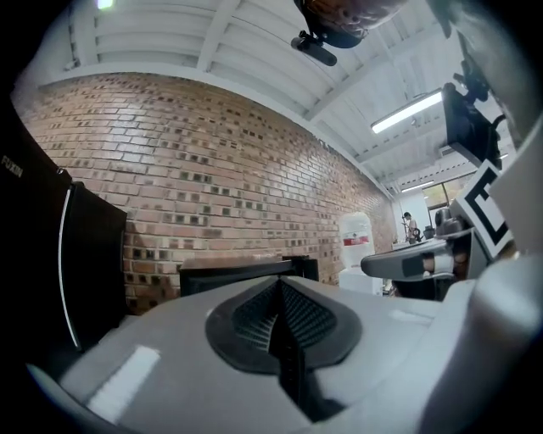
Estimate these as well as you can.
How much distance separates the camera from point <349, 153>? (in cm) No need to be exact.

207 cm

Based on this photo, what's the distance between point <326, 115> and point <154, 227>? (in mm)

2335 mm

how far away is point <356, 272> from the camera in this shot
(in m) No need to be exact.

0.76 m

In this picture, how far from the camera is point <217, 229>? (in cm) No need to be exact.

64 cm

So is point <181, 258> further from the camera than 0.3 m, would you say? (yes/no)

yes

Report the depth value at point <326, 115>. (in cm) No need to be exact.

156 cm

